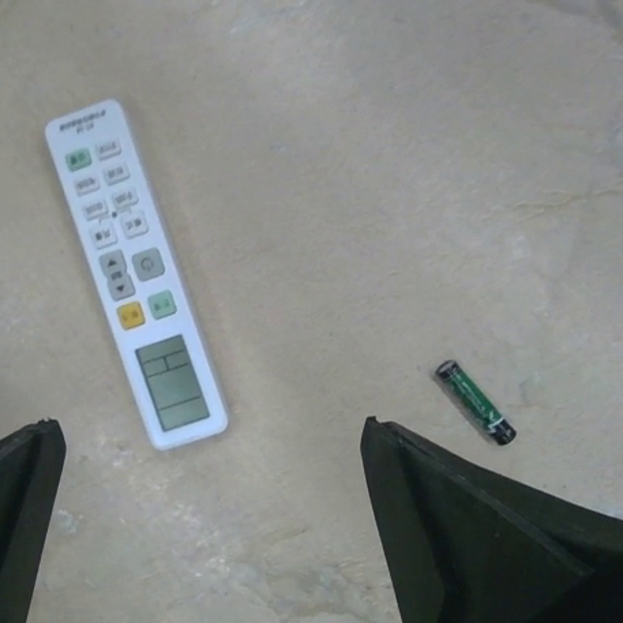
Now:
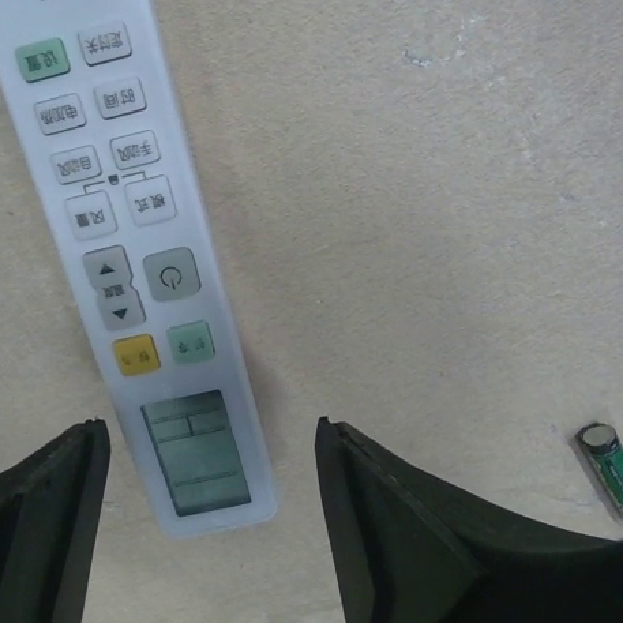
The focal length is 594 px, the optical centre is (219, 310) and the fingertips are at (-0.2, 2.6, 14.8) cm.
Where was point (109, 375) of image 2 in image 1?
[116, 330]
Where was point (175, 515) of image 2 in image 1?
[161, 431]
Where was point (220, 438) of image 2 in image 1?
[185, 371]
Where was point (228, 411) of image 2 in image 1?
[188, 350]
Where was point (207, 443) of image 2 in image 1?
[178, 376]
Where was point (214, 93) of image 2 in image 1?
[169, 176]
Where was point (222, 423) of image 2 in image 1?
[186, 360]
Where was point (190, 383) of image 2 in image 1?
[164, 331]
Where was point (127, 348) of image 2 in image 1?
[125, 310]
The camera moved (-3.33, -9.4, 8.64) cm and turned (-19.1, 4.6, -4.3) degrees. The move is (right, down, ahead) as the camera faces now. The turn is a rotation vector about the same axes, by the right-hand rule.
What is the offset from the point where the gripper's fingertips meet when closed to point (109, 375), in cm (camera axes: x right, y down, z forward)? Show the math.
Match in image 1: (116, 330)
Lens distortion: small
With the camera's turn undone = (116, 330) rotated by (19.1, -4.6, 4.3) degrees = (66, 115)
Shift in y = 115 − 375 = -260 px
Pixels from centre = 115 − 310 = -195 px
Depth = (focal length × move down − pixels from centre × move ahead) / shift = (594 × (-9.4) − (-195) × 8.64) / (-260) = (-5583.6 − (-1684.8)) / (-260) = -3898.8 / (-260) = 15.0 cm
Right of the camera = (x − centre x) × depth / focal length = (109 − 219) × 15.0 / 594 = -2.8 cm
Down from the camera = (y − centre y) × depth / focal length = (375 − 310) × 15.0 / 594 = 1.6 cm
From the fingertips = (right, down, depth) − fingertips = (-2.8, 1.6, 15.0) − (-0.2, 2.6, 14.8) = (-2.6, -1.0, 0.2) cm
Would closing now pinch that exact spot? maybe
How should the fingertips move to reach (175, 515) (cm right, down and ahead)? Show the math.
Match in image 1: (161, 431)
Lens distortion: small
With the camera's turn undone = (161, 431) rotated by (19.1, -4.6, 4.3) degrees = (111, 225)
Shift in y = 225 − 515 = -290 px
Pixels from centre = 225 − 310 = -85 px
Depth = (focal length × move down − pixels from centre × move ahead) / shift = (594 × (-9.4) − (-85) × 8.64) / (-290) = (-5583.6 − (-734.4)) / (-290) = -4849.2 / (-290) = 16.7 cm
Right of the camera = (x − centre x) × depth / focal length = (175 − 219) × 16.7 / 594 = -1.2 cm
Down from the camera = (y − centre y) × depth / focal length = (515 − 310) × 16.7 / 594 = 5.8 cm
From the fingertips = (right, down, depth) − fingertips = (-1.2, 5.8, 16.7) − (-0.2, 2.6, 14.8) = (-1.0, 3.2, 1.9) cm
Would closing now pinch that exact spot? no
